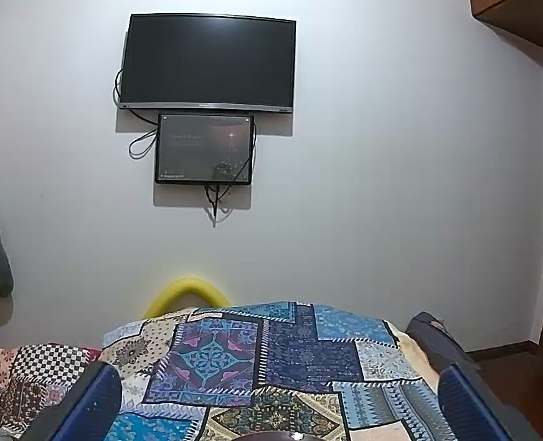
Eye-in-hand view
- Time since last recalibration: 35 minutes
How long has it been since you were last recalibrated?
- 35 minutes
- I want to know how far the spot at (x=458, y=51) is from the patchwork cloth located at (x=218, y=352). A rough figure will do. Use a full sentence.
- The real-world distance between the spot at (x=458, y=51) and the patchwork cloth located at (x=218, y=352) is approximately 1.9m.
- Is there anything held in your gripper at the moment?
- I can't see anything clearly held between the gripper's fingers.
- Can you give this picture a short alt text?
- Two dark screens mounted one above the other on a pale wall, with colourful patchwork fabric and a curved yellow object below.
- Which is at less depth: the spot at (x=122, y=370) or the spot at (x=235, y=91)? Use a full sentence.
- Comparing how far the spot at (x=122, y=370) and the spot at (x=235, y=91) are from the camera, the nearer is the spot at (x=122, y=370).
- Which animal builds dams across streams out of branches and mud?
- Beavers build dams out of branches and mud.
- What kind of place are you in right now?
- I'm in an indoor room with a plain pale wall and patterned fabric in front of me.
